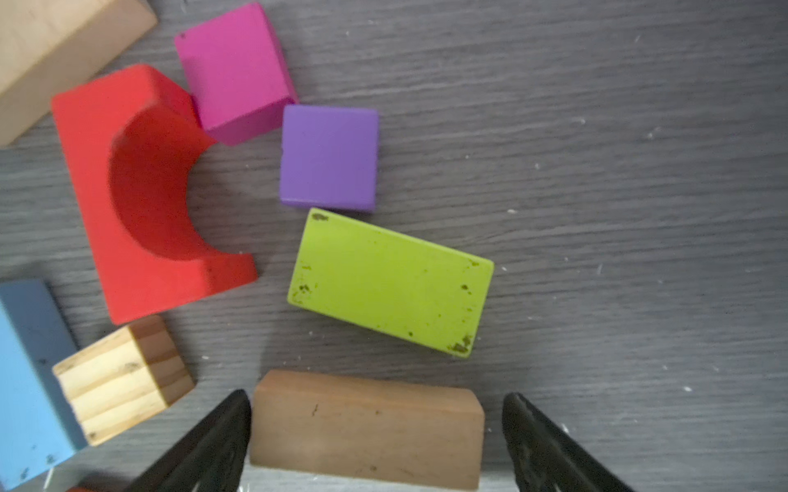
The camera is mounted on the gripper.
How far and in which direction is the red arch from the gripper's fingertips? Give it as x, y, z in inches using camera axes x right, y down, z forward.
(-2.7, -2.5, -0.5)
